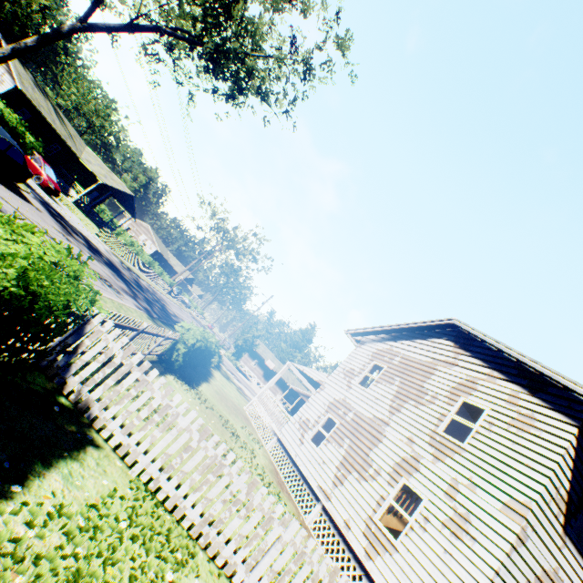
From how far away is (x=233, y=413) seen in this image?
15672 millimetres

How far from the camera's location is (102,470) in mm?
4199

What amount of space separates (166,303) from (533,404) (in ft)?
110

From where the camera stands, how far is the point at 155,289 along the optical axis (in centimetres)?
3794

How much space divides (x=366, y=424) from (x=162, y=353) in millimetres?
8852

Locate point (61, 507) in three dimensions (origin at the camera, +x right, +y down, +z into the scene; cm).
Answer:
(-246, 231, 312)

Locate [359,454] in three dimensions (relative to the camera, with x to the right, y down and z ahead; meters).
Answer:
(2.65, 6.36, 11.40)

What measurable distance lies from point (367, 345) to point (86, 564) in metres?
15.0

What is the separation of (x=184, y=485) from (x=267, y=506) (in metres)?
1.40

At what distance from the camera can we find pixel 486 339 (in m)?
11.1

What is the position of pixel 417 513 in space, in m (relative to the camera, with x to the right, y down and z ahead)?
(3.71, 6.52, 8.57)

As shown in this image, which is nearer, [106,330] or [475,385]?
[106,330]

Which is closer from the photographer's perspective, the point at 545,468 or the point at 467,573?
the point at 467,573

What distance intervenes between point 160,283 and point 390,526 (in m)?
46.1

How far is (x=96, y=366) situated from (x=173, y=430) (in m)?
1.69

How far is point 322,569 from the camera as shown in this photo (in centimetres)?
474

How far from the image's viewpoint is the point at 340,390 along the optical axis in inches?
593

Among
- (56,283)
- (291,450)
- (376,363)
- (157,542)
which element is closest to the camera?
(56,283)

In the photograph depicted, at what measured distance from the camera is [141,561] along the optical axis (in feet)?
11.3

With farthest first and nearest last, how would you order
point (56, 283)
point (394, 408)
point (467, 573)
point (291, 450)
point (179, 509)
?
point (291, 450)
point (394, 408)
point (467, 573)
point (179, 509)
point (56, 283)

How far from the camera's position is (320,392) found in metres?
16.0

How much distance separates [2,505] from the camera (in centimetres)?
269

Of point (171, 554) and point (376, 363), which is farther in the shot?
point (376, 363)
